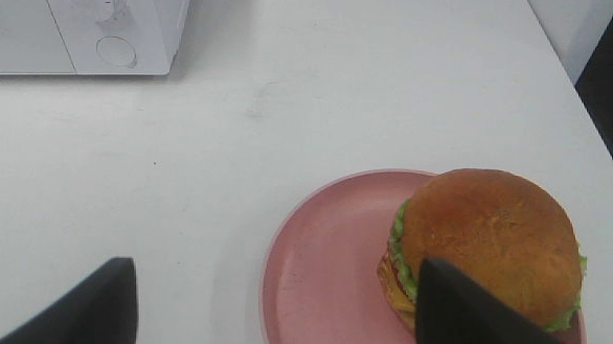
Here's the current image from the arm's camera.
the round pink plate at pixel (331, 283) along-axis offset from the fingertips	22 cm
jaw tip to the burger at pixel (487, 242) distance	20 cm
the round pink plate at pixel (331, 283) side relative to gripper (left/right)	right
